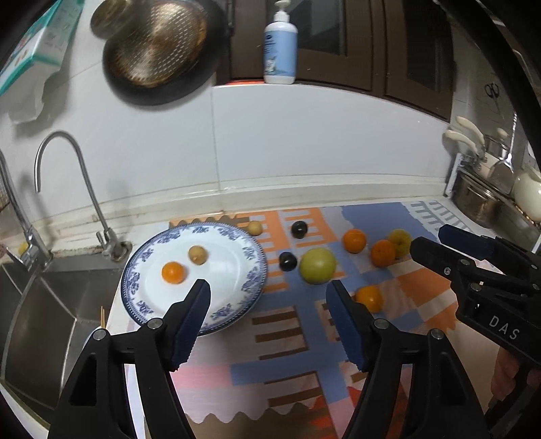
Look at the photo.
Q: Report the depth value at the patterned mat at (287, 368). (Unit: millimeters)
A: 177 mm.
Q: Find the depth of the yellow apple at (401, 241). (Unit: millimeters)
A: 279 mm.
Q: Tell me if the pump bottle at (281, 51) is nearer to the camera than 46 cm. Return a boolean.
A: True
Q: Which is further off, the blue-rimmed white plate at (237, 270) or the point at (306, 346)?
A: The blue-rimmed white plate at (237, 270).
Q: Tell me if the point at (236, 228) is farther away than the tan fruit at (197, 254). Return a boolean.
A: True
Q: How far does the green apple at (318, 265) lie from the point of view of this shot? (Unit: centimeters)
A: 25.0 cm.
